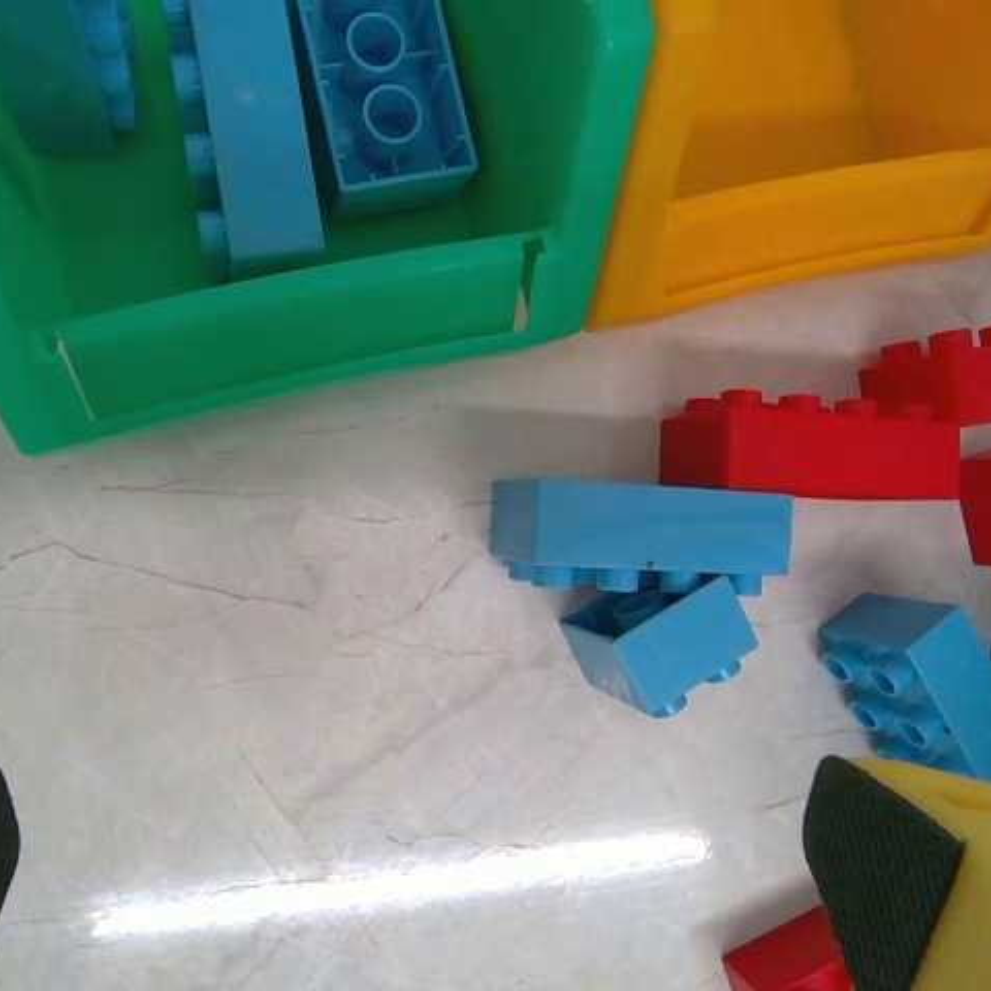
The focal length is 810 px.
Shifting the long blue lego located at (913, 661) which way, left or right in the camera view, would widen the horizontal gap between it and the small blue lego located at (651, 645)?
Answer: right
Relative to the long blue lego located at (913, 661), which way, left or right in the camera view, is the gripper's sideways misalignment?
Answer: left
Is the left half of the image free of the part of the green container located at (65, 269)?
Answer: no
